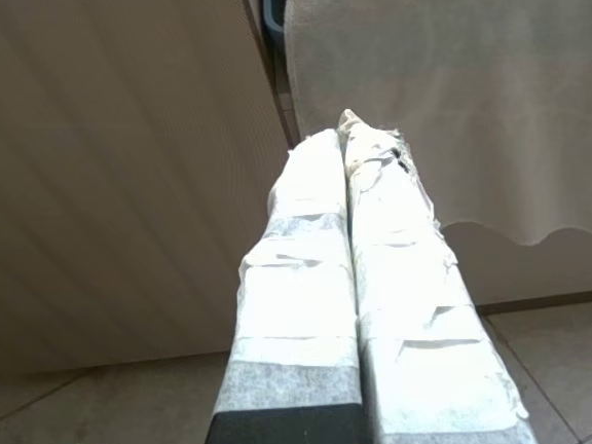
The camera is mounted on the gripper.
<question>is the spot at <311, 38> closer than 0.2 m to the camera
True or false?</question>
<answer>False.</answer>
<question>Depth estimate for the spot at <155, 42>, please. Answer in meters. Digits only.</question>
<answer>0.325</answer>
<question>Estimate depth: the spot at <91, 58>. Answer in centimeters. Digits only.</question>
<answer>33.3</answer>
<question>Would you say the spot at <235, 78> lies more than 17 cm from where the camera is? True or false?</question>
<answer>True.</answer>
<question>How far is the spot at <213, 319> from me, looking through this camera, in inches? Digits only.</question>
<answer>25.0</answer>
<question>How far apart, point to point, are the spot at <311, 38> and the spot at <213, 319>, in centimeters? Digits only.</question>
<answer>34.6</answer>
